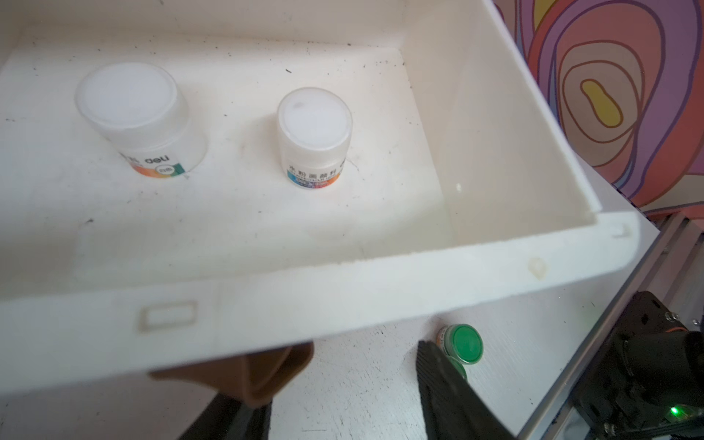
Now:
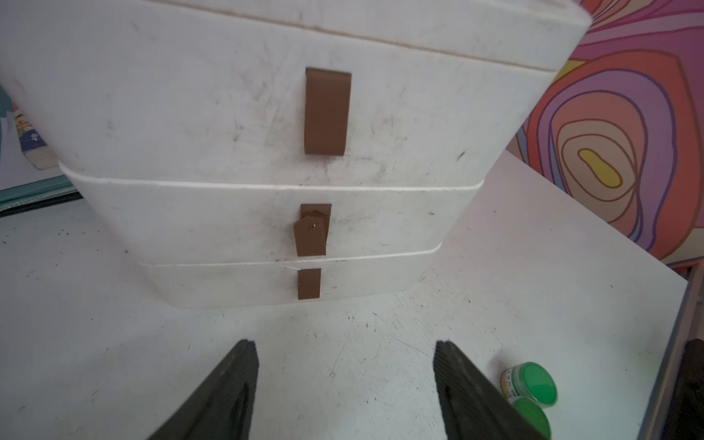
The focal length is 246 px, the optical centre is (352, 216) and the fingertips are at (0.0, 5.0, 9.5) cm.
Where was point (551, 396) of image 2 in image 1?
[476, 355]
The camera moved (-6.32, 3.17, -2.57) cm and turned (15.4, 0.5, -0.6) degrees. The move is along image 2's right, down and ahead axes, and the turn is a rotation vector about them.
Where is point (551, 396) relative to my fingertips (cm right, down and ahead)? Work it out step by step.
Same point in image 1: (476, 355)
Lens distortion: small
Corrected for the turn = (476, 355) rotated by (-15.4, -0.5, 0.6) degrees = (499, 462)
Parallax in y = 462 − 396 = 66 px
Pixels from centre = 462 − 216 = 246 px
Depth = (focal length × move down − pixels from centre × move ahead) ÷ parallax = (246 × 3.17 − 246 × (-2.57)) ÷ 66 = (779.82 − (-632.22)) ÷ 66 = 1412.04 ÷ 66 = 21.4 cm
Right of the camera ≈ 17.4 cm
Down from the camera ≈ 14.7 cm
From the fingertips = (right, down, depth) − fingertips = (17.4, 14.7, 21.4) − (0.0, 5.0, 9.5) = (17.4, 9.7, 11.9) cm
Is that point where the fingertips would close? no
